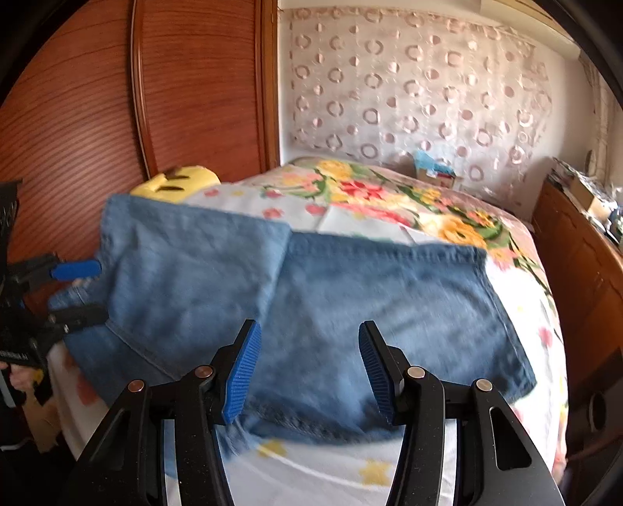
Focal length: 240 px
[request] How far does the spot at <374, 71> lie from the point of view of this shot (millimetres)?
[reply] 1404 mm.
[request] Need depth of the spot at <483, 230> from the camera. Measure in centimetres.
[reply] 93.2 cm.
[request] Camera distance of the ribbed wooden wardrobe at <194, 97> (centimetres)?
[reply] 70.3 cm.
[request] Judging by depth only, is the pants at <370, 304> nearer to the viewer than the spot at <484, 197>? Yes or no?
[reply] Yes.
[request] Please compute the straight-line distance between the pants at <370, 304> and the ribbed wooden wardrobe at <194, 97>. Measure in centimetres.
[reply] 97.3 cm.
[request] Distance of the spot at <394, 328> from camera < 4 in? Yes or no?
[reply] No.
